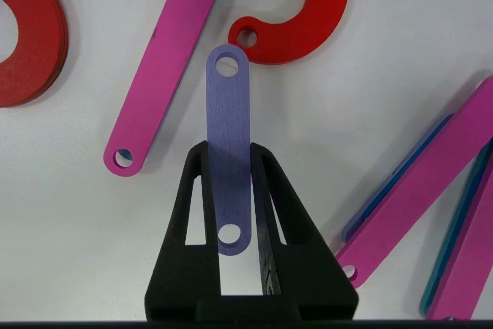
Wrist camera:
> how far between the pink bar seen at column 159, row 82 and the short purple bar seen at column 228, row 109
0.037 m
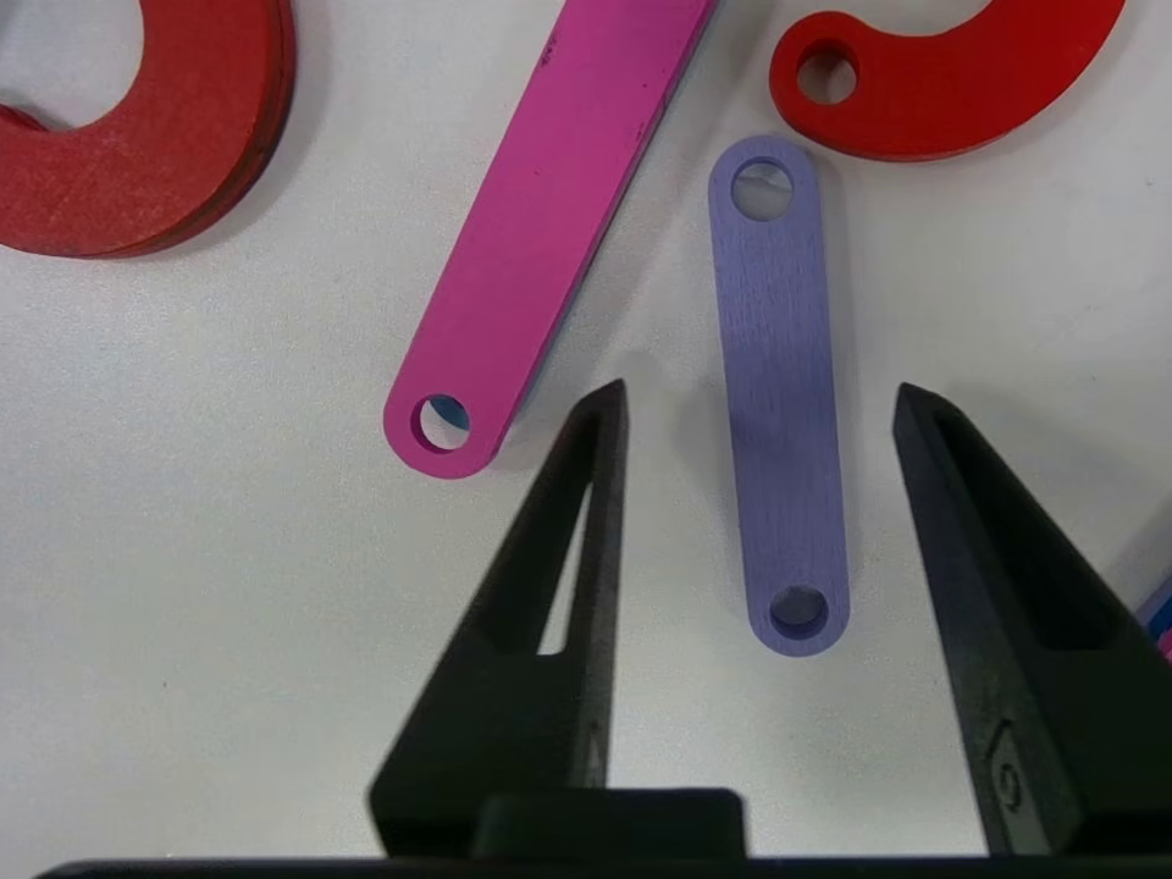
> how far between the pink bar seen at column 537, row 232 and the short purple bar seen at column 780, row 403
0.047 m
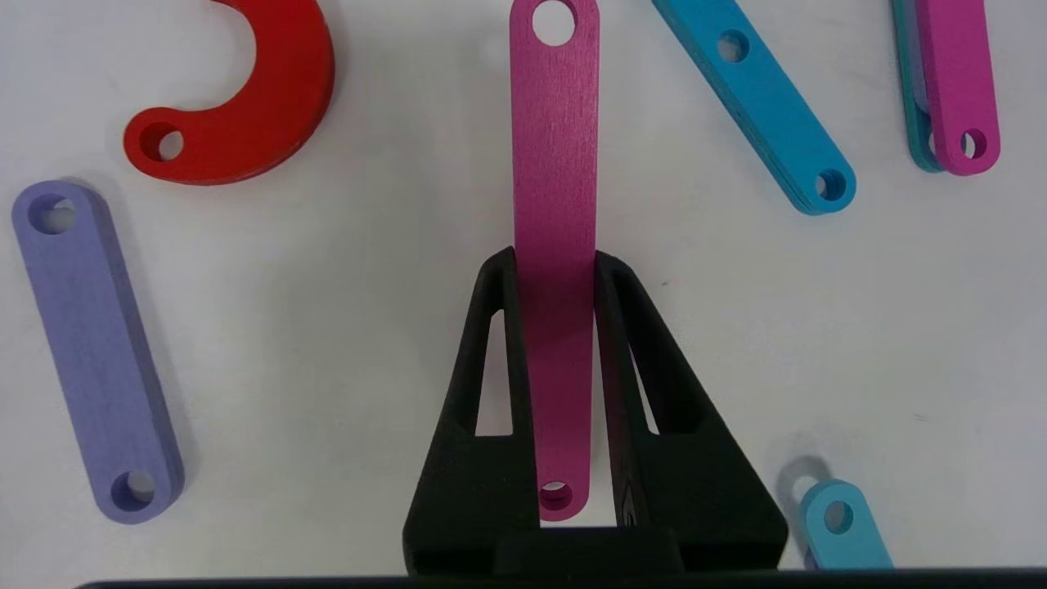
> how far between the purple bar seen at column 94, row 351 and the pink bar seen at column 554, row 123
0.125 m
